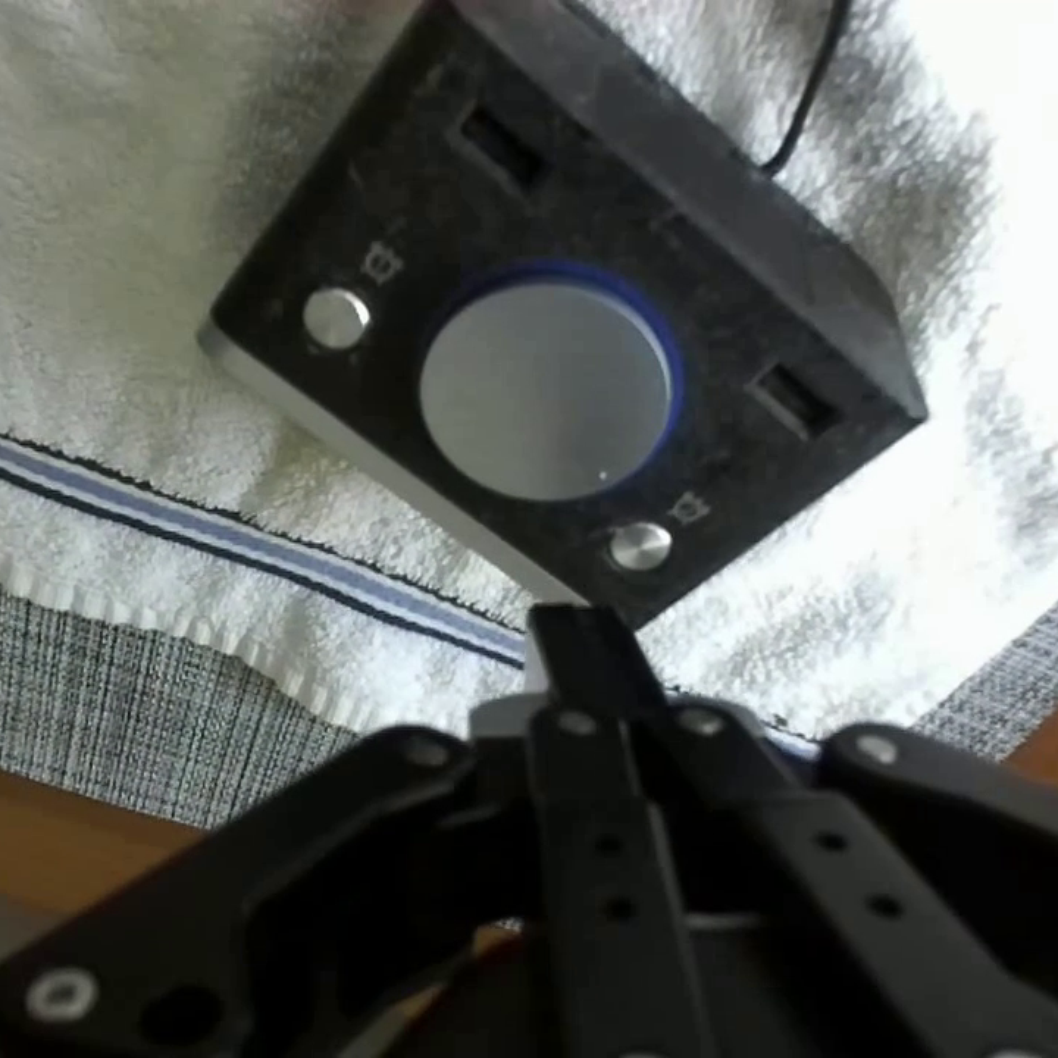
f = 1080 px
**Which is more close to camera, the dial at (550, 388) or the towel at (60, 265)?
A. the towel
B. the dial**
B.

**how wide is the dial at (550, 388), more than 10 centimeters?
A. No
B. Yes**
A.

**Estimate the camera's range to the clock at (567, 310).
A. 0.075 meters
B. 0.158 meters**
B.

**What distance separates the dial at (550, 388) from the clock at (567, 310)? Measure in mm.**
13 millimeters

